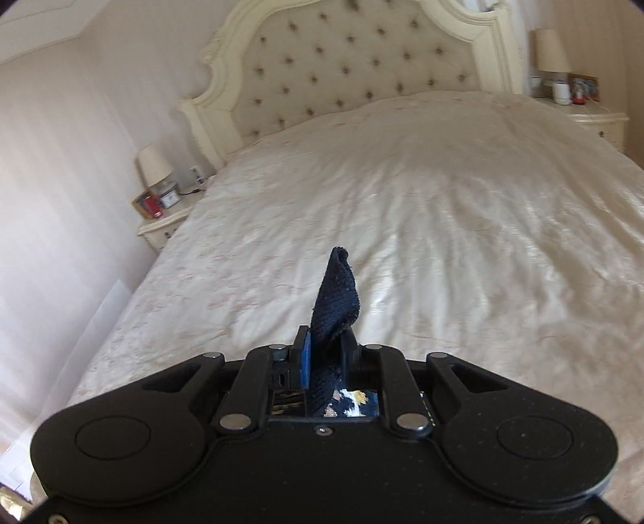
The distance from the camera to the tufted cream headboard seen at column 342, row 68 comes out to 122.0 cm.
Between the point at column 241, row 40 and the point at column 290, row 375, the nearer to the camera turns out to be the point at column 290, row 375.
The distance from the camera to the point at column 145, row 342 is 65.5 cm.
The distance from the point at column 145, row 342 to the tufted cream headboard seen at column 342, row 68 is 139.2 cm.
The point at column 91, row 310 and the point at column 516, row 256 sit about 184.4 cm from each other.
